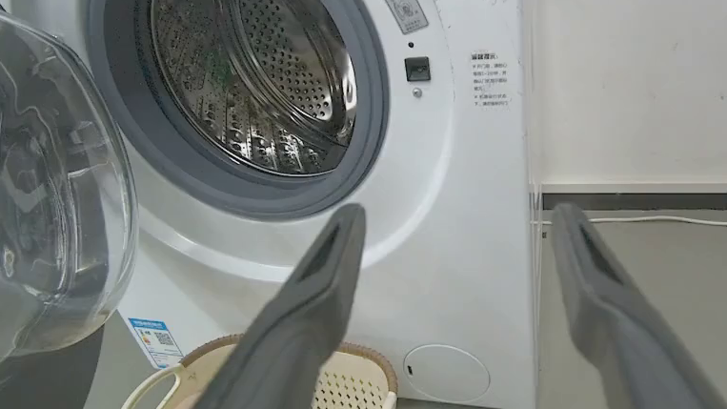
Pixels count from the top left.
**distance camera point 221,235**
About 24.6 in

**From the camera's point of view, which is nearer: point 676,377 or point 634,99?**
Point 676,377

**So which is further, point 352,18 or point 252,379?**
Point 352,18

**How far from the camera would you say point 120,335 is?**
About 38.5 in

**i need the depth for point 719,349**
About 24.2 in

